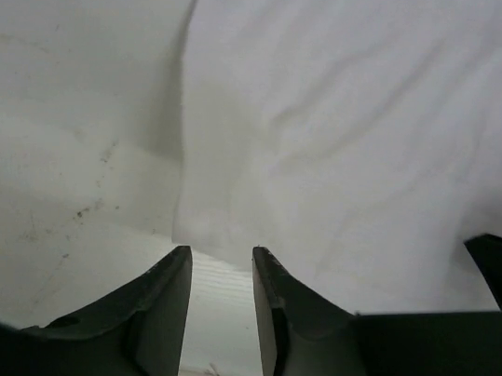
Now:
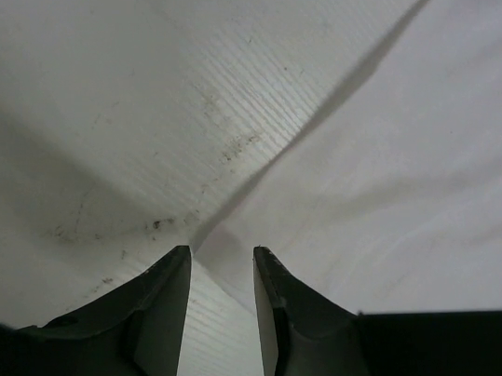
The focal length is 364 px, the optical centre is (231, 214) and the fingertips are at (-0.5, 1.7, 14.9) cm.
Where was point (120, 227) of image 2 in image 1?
[59, 221]
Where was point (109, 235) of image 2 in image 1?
[54, 229]
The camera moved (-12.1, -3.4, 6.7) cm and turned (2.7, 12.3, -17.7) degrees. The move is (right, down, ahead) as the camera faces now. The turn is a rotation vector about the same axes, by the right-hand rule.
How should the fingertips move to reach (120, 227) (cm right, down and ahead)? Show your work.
Same point in image 1: (59, 221)
Lens distortion: small
Without the rotation = (59, 221) rotated by (-2.7, -12.3, 17.7) degrees = (-43, 167)
Shift in x = -43 - 120 = -163 px
Pixels from centre = -43 - 231 = -274 px
Depth = (focal length × move right - pixels from centre × move ahead) / shift = (364 × (-12.1) - (-274) × 6.7) / (-163) = (-4404.4 - (-1835.8)) / (-163) = -2568.6 / (-163) = 15.8 cm
Right of the camera = (x - centre x) × depth / focal length = (120 - 231) × 15.8 / 364 = -4.8 cm
Down from the camera = (y - centre y) × depth / focal length = (227 - 214) × 15.8 / 364 = 0.6 cm
Offset = (right, down, depth) - fingertips = (-4.8, 0.6, 15.8) - (-0.5, 1.7, 14.9) = (-4.3, -1.1, 0.9) cm
Is that point where the fingertips would close? maybe
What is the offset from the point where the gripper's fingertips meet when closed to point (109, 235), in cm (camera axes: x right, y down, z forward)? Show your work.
Same point in image 1: (54, 229)
Lens distortion: small
Without the rotation = (54, 229) rotated by (-2.7, -12.3, 17.7) degrees = (-53, 174)
Shift in x = -53 - 109 = -162 px
Pixels from centre = -53 - 231 = -284 px
Depth = (focal length × move right - pixels from centre × move ahead) / shift = (364 × (-12.1) - (-284) × 6.7) / (-162) = (-4404.4 - (-1902.8)) / (-162) = -2501.6 / (-162) = 15.4 cm
Right of the camera = (x - centre x) × depth / focal length = (109 - 231) × 15.4 / 364 = -5.2 cm
Down from the camera = (y - centre y) × depth / focal length = (235 - 214) × 15.4 / 364 = 0.9 cm
Offset = (right, down, depth) - fingertips = (-5.2, 0.9, 15.4) - (-0.5, 1.7, 14.9) = (-4.7, -0.8, 0.5) cm
Is that point where the fingertips would close? maybe
